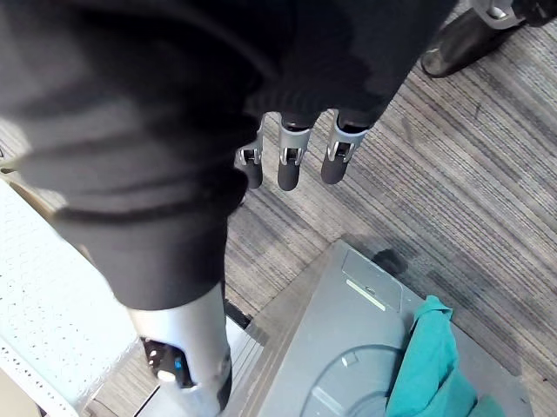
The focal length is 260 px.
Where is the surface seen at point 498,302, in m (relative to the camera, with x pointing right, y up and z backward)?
(0.480, -0.180, -0.554)

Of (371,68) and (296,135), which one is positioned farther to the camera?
(296,135)

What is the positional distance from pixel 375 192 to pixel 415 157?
0.097 meters

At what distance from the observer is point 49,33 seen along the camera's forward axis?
0.112 ft

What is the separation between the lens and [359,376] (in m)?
0.421

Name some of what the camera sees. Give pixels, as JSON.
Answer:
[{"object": "white mesh shelf", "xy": [35, 321]}]

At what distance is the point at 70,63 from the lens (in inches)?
1.43

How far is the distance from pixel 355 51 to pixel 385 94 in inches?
0.95

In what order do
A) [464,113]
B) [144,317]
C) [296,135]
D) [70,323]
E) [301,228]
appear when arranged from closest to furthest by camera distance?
[144,317] → [296,135] → [70,323] → [464,113] → [301,228]

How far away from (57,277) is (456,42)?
2.259ft

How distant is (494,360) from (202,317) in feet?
2.753

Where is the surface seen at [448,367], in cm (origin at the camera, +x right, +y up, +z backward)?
(33.7, -28.3, -49.8)

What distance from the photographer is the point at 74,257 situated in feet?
1.324

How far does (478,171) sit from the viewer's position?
0.467 meters

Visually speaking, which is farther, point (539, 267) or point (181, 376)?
point (539, 267)

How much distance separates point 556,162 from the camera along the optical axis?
42.1cm

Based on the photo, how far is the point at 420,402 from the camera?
431 mm

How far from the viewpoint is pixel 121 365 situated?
1.162 feet
